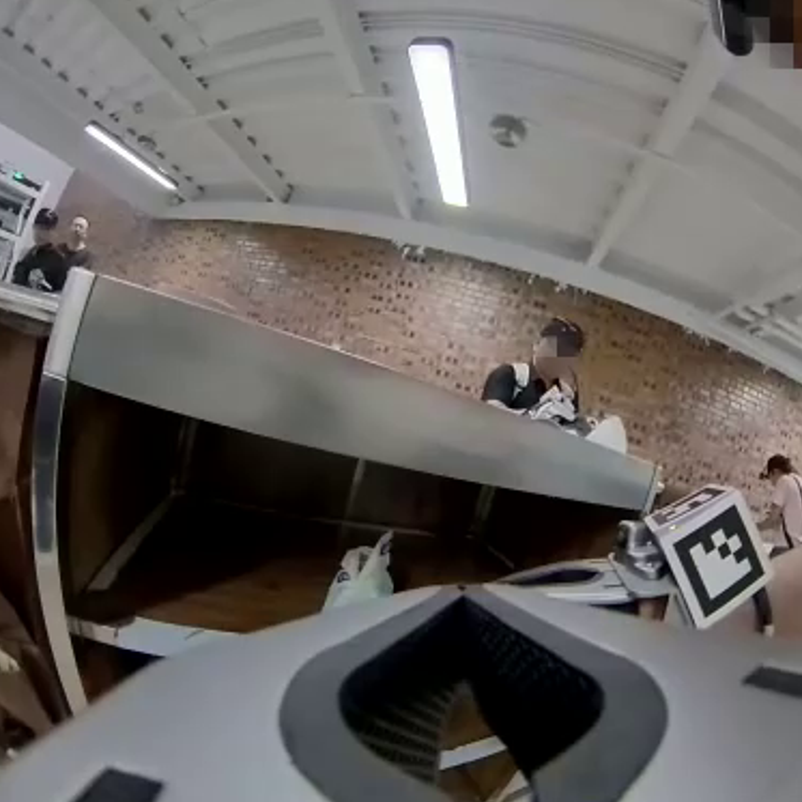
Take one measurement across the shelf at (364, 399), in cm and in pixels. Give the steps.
Real size ~ 7.6 cm
Endpoints: (348, 456), (375, 365)
Size in pixels = sqrt((375 - 348)**2 + (456 - 365)**2) = 95 px
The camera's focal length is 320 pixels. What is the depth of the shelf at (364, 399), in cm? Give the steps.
Distance = focal length * real size / size in pixels = 320 * 7.6 / 95 = 25.6 cm
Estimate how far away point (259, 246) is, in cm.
263.2
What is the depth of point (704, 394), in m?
2.339
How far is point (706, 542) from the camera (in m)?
0.168
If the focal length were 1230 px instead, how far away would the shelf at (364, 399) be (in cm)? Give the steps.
Distance = focal length * real size / size in pixels = 1230 * 7.6 / 95 = 98.4 cm
